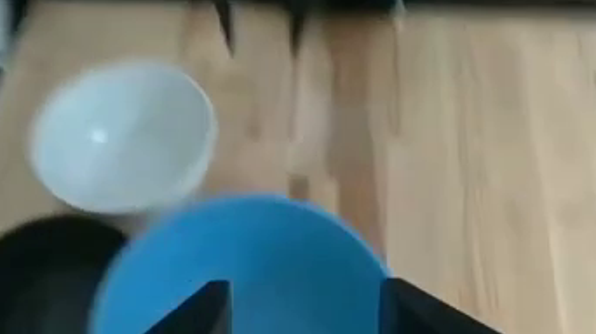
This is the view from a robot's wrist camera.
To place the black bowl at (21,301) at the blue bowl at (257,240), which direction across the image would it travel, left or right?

right

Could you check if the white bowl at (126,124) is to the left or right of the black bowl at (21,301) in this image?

right

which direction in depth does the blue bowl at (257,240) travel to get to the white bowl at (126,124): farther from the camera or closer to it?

farther

